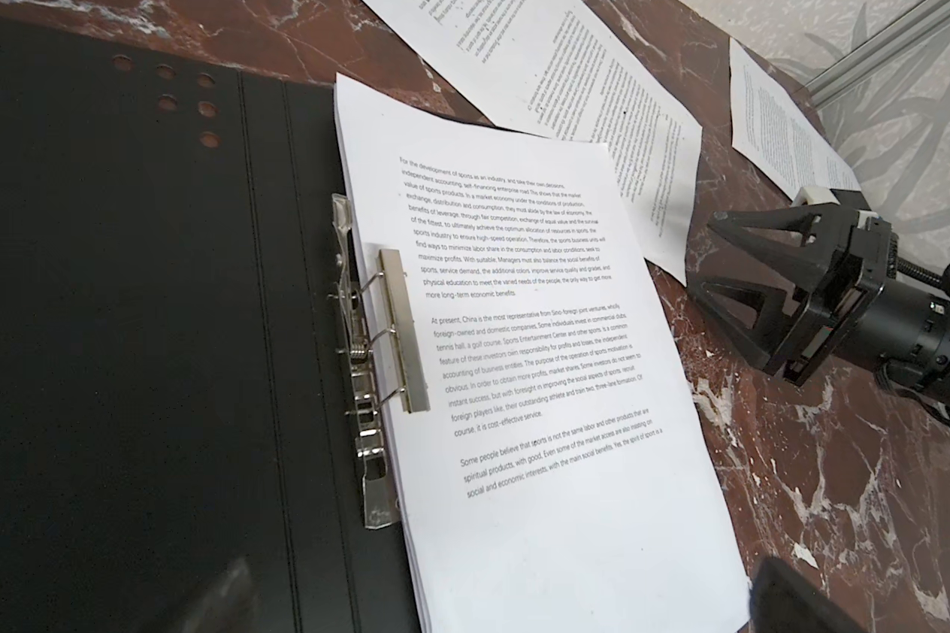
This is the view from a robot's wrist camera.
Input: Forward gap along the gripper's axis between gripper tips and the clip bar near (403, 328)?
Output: 12.6 cm.
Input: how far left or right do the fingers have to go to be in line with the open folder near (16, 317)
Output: Left 15.6 cm.
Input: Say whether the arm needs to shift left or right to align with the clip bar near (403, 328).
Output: Left.
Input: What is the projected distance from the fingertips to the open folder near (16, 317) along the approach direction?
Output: 8.5 cm.
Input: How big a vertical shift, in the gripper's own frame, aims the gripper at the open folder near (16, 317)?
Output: Up 0.9 cm.
